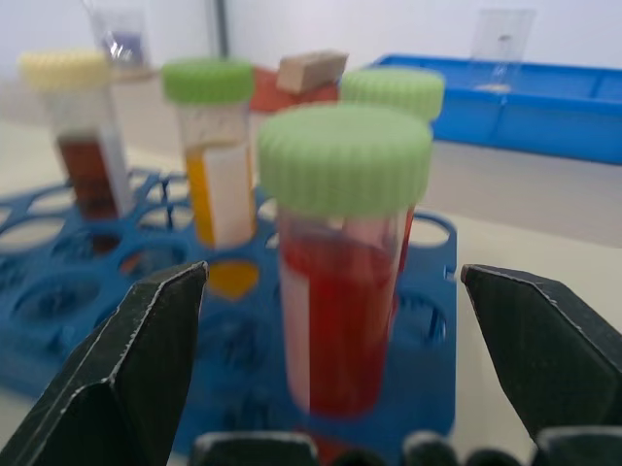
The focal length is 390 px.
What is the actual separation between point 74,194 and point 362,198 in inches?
6.70

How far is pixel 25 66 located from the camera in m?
0.16

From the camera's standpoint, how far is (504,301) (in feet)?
0.27

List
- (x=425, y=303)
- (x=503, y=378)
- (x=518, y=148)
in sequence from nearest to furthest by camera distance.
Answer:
(x=503, y=378) → (x=425, y=303) → (x=518, y=148)

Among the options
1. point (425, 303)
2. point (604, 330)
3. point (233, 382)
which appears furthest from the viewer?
point (425, 303)

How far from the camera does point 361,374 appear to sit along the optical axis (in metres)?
0.10

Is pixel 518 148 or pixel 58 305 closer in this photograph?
pixel 58 305

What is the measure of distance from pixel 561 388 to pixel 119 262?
0.16m

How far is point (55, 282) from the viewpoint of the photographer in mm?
153

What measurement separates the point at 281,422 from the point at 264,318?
1.54 inches

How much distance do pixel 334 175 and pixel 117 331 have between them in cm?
4.6

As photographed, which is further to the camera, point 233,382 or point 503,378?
point 233,382

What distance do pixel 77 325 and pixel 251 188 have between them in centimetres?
8.6

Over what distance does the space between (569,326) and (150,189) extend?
207mm

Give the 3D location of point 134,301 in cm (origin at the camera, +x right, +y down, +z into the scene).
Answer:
(-3.2, 1.3, 7.0)

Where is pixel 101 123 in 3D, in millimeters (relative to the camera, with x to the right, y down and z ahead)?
(-93, -49, 173)

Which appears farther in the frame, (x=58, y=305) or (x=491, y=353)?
(x=58, y=305)

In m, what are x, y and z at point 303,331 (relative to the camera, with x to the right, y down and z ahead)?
(-0.001, 0.025, 0.095)

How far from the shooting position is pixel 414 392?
0.11m

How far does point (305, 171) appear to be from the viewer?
0.231ft

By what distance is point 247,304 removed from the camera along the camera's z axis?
14.3 cm

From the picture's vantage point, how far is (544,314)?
0.230 feet

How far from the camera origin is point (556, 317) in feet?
0.22
